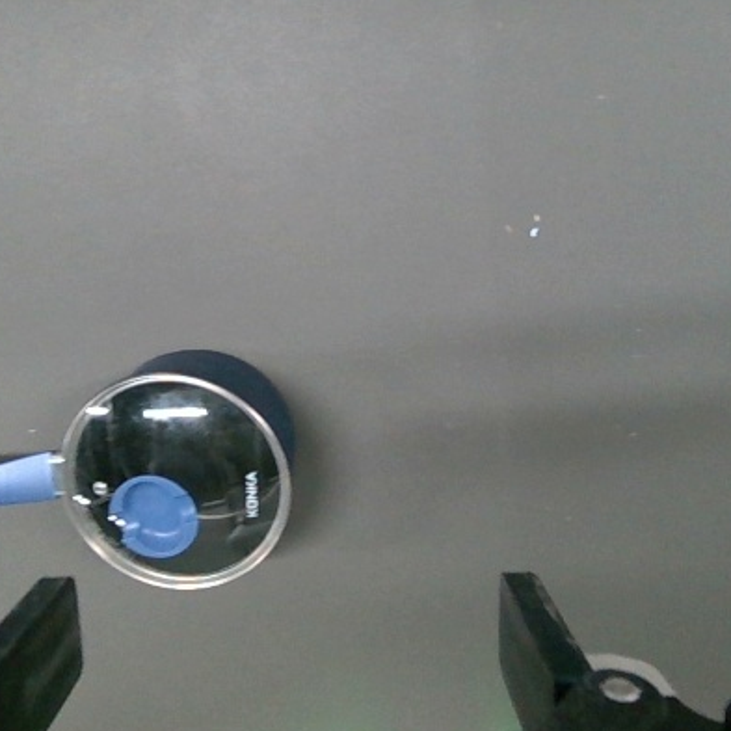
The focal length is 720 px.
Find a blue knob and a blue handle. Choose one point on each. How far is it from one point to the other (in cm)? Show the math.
Blue knob: pixel (155, 512), depth ≈ 47.6 cm
Blue handle: pixel (19, 480), depth ≈ 54.6 cm
Offset in the image plane ≈ 12.2 cm
Depth offset = 54.6 - 47.6 = 7.0 cm
Distance = √(offset in the image plane² + depth offset²) = √(12.2² + 7.0²) = 14.1 cm
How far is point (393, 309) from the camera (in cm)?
56.3
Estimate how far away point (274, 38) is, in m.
0.516
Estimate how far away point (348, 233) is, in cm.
55.0
